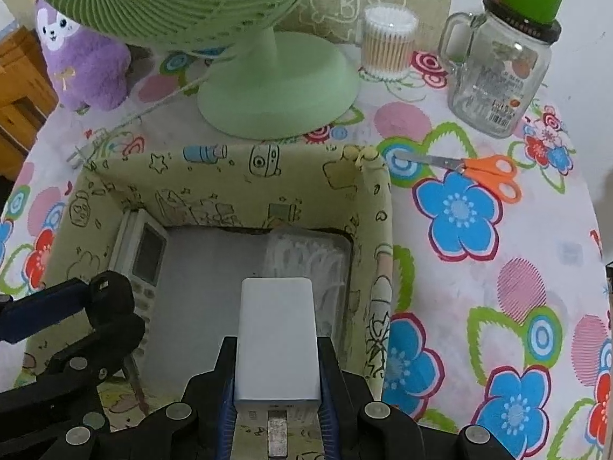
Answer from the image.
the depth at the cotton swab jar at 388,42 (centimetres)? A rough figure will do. The depth is 26 cm.
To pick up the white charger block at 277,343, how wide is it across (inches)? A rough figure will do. About 1 in, judging by the image.
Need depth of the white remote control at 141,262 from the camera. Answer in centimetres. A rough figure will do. 23 cm or so.
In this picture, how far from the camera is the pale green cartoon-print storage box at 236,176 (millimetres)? About 185 mm from the camera.
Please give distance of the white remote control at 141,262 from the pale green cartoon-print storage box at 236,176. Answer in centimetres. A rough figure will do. The distance is about 10 cm.
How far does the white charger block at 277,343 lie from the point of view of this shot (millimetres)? 100 mm from the camera.
